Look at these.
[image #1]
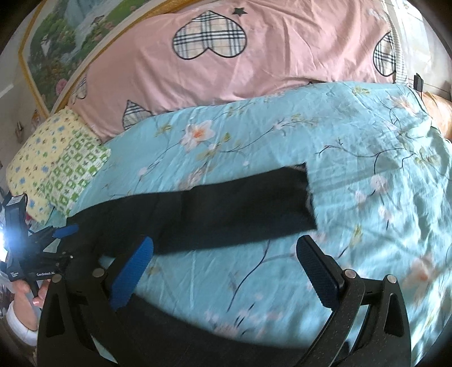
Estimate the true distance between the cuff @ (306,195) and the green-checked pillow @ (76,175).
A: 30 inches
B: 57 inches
A
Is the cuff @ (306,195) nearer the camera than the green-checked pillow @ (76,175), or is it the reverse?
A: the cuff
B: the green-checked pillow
A
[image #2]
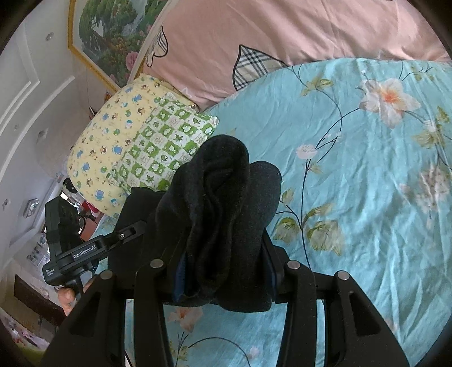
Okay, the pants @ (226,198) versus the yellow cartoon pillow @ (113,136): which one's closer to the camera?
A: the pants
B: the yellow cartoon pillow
A
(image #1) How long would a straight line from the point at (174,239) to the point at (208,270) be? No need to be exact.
3 inches
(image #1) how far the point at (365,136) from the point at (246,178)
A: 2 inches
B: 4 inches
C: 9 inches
C
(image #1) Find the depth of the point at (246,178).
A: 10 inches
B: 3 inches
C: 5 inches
A
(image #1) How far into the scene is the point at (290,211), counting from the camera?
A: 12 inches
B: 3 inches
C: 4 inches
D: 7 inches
D
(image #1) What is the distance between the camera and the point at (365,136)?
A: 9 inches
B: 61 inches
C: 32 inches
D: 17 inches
A
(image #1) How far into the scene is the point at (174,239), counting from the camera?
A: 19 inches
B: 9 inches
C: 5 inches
B
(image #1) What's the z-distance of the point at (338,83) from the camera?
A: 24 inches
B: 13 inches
B
